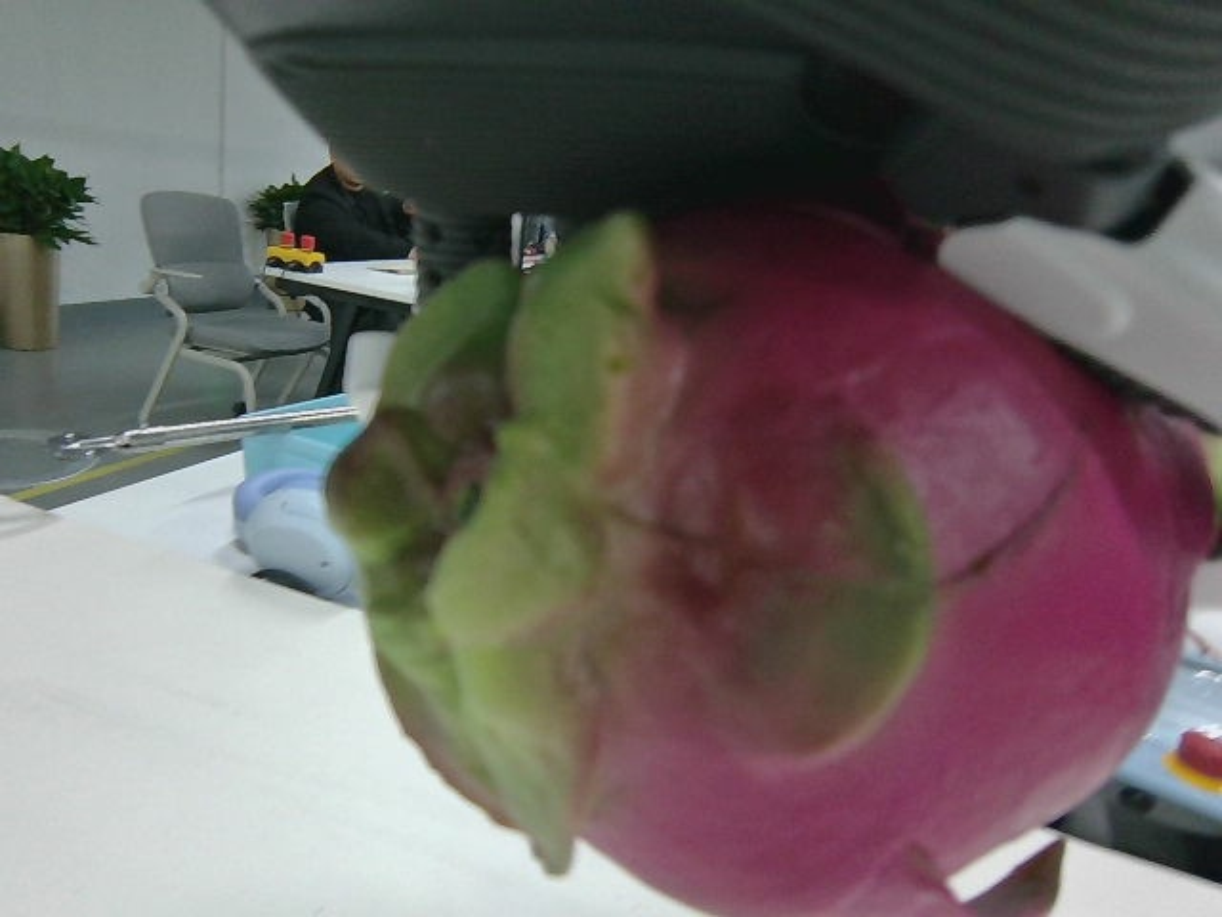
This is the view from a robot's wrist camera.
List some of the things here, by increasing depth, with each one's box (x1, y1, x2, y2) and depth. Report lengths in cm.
white table: [0, 455, 1222, 917]; 43.4 cm
light blue plastic object: [233, 468, 359, 606]; 57.9 cm

